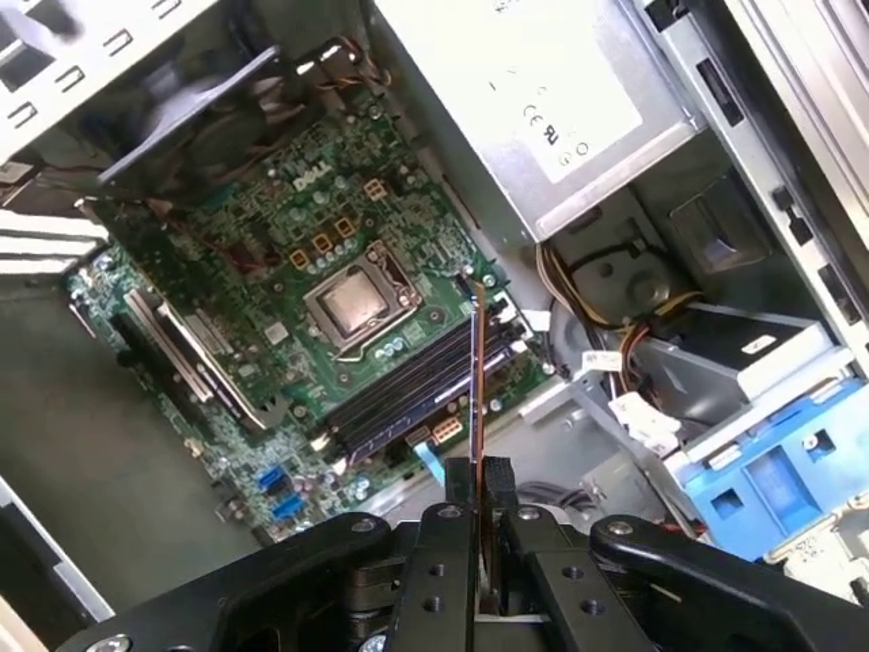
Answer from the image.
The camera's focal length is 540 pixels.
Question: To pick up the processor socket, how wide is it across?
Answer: 68 millimetres

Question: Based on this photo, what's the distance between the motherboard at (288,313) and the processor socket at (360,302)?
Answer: 51 millimetres

